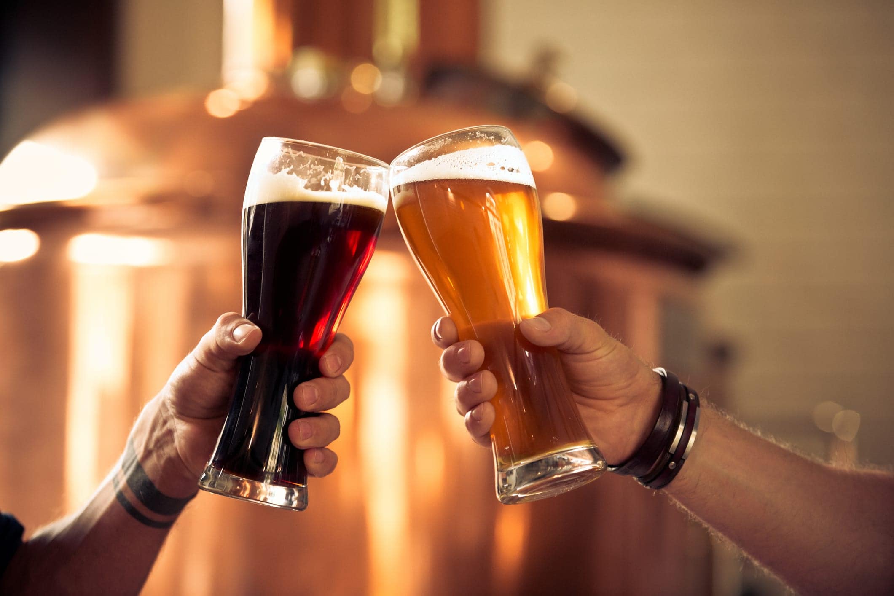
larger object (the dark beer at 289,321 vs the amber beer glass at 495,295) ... the amber beer glass
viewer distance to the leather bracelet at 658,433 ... 65.2cm
